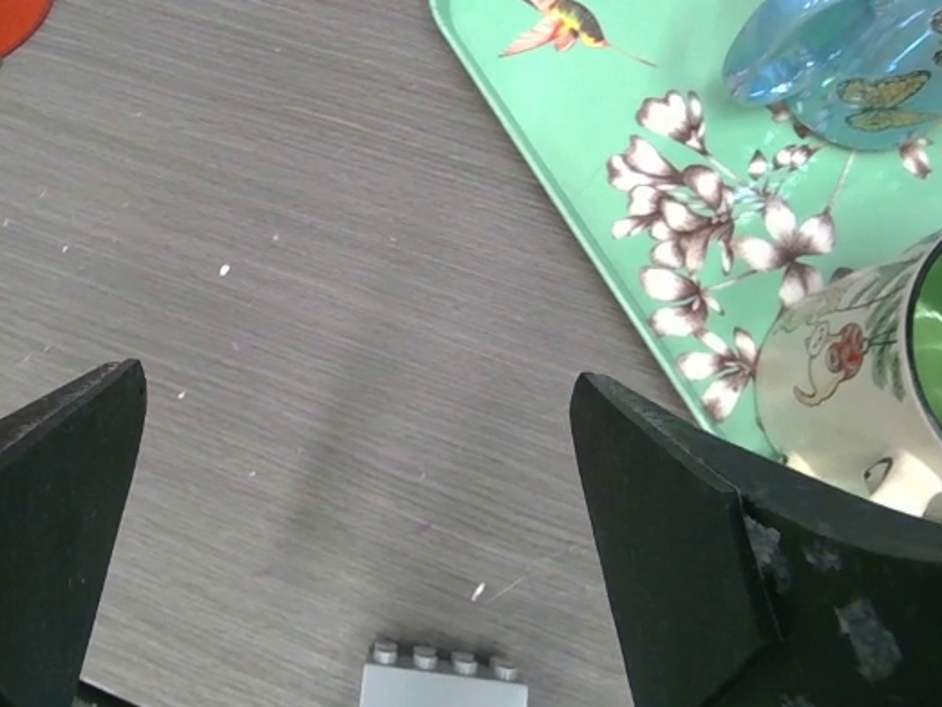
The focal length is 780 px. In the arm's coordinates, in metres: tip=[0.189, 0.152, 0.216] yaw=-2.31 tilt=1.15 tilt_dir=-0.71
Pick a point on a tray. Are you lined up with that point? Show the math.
Tray: at (720, 212)
Where the gripper would land if lowered vertically: (385, 463)
Offset right in the image: about 0.158 m
Offset up in the image: about 0.116 m
Image right, in the arm's axes = (cos(yaw), sin(yaw)) = (cos(-2.31), sin(-2.31)) = (-0.674, -0.739)
Image up, in the arm's axes = (-sin(yaw), cos(yaw)) = (0.739, -0.674)
Move = offset right * image right + offset up * image up = 0.158 * (-0.674, -0.739) + 0.116 * (0.739, -0.674) = (-0.021, -0.195) m
Goal = tip + move = (0.189, 0.152) + (-0.021, -0.195) = (0.168, -0.043) m
Length of the move = sqrt((-0.021)^2 + (-0.195)^2) = 0.196 m
Lined up (within 0.02 m)? 0.196 >= 0.02, so no
